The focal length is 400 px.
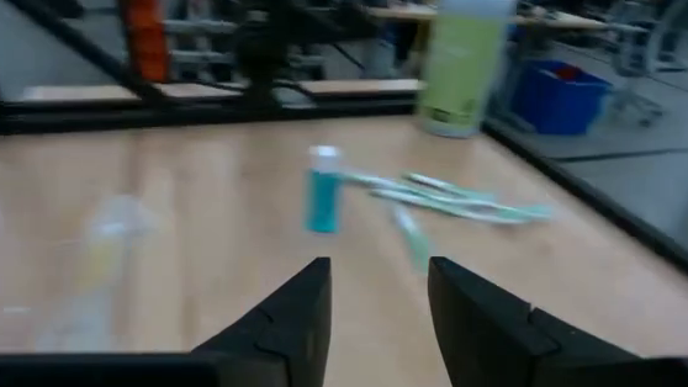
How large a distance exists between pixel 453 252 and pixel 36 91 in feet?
2.161

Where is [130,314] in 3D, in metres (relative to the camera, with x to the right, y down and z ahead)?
(-0.170, 0.097, 0.311)

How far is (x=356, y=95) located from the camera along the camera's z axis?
71.7 centimetres

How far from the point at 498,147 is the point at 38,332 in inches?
24.33

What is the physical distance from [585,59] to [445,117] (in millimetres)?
3815

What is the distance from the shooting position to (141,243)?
1.245ft

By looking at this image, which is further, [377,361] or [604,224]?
[604,224]

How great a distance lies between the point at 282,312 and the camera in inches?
2.81

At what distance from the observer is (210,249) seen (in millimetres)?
383

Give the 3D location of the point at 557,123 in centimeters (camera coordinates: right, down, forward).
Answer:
(150.5, -48.9, 282.3)

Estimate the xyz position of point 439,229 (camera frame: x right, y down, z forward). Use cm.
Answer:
(10.6, 4.1, 44.6)

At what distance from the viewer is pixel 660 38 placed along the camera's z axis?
3122mm

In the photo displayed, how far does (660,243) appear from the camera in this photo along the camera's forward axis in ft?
1.474

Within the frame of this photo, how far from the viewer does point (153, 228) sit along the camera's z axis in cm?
40.0

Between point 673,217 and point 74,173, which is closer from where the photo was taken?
point 74,173

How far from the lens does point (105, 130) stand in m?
0.558

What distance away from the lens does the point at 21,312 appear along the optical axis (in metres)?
0.303

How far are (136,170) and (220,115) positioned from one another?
165mm

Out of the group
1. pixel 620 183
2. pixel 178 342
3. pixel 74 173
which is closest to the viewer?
pixel 178 342

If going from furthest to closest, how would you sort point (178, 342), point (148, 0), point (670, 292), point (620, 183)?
point (620, 183), point (148, 0), point (670, 292), point (178, 342)

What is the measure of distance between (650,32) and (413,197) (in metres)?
3.680

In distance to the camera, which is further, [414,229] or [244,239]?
[414,229]

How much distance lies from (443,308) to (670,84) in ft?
17.693
